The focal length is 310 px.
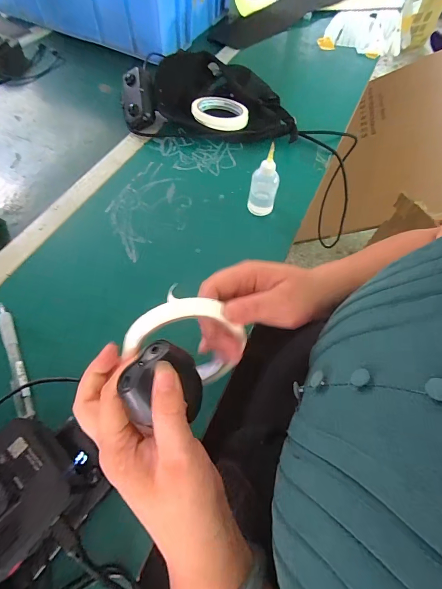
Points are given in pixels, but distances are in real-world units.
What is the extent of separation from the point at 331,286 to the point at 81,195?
0.385 meters

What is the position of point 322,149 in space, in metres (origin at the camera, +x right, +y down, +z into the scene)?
(0.177, -0.255, 0.506)

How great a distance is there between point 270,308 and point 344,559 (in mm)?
146

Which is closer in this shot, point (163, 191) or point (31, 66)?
point (163, 191)

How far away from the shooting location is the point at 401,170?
119.8 cm

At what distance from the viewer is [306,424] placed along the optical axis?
0.218m

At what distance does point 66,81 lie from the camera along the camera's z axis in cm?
59.8

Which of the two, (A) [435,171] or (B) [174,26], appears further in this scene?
(A) [435,171]

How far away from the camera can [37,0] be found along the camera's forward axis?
1.967 ft

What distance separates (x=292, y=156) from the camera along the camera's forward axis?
0.499m

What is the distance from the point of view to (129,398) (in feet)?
0.725

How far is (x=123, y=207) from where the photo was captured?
452mm

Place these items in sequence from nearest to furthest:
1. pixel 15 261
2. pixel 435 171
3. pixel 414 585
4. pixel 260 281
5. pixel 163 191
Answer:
pixel 414 585
pixel 260 281
pixel 15 261
pixel 163 191
pixel 435 171

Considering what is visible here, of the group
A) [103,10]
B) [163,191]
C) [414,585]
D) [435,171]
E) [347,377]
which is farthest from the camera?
[435,171]

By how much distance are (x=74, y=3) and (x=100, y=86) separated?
19.8cm

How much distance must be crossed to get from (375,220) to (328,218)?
317mm

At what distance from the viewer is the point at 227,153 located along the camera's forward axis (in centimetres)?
50.2

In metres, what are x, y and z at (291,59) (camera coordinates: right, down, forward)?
(0.169, -0.562, 0.658)

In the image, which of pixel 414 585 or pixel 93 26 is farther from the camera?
pixel 93 26

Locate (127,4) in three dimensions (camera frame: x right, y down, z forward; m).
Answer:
(-0.185, -0.576, 0.540)

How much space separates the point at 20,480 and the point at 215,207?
35.7 cm

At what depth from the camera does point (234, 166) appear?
1.611 ft

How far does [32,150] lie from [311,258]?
1026mm
